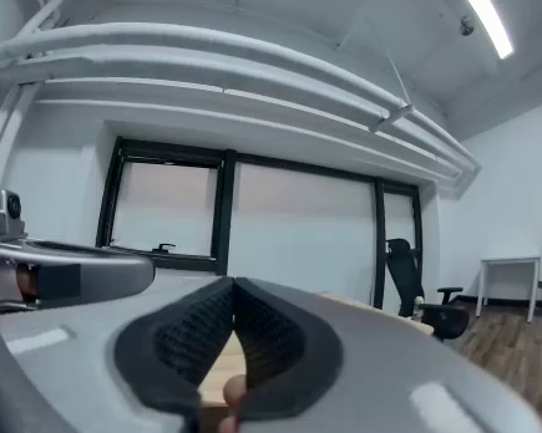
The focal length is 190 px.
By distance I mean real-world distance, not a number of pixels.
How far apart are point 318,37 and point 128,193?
2438mm

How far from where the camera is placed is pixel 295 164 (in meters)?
1.69

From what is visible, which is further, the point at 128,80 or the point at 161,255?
the point at 161,255

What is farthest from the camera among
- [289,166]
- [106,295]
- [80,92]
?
[289,166]

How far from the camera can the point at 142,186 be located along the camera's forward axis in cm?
118.9

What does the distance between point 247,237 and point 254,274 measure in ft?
1.01

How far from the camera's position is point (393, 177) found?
82.83 inches

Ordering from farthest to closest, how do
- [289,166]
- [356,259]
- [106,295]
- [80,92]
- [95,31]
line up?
1. [356,259]
2. [289,166]
3. [80,92]
4. [95,31]
5. [106,295]

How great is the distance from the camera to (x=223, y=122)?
1148 millimetres

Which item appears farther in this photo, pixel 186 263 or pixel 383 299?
pixel 383 299

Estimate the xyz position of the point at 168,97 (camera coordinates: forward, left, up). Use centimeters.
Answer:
(98.5, 67.7, 79.9)

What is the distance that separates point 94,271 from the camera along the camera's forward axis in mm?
83

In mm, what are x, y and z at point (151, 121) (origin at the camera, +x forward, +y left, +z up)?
(952, 764, 604)

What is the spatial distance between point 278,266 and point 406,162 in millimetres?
1894

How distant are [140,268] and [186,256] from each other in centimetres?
131.6

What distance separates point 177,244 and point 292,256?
95.3 cm

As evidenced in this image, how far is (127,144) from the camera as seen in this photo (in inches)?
43.32

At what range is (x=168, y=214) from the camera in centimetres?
127.0

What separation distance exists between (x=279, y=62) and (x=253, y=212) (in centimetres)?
108.9

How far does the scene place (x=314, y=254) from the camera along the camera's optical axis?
1766mm

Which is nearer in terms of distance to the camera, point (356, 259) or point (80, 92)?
point (80, 92)

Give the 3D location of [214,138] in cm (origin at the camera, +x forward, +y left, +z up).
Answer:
(121.1, 39.0, 55.0)

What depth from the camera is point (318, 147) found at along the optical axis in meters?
1.45
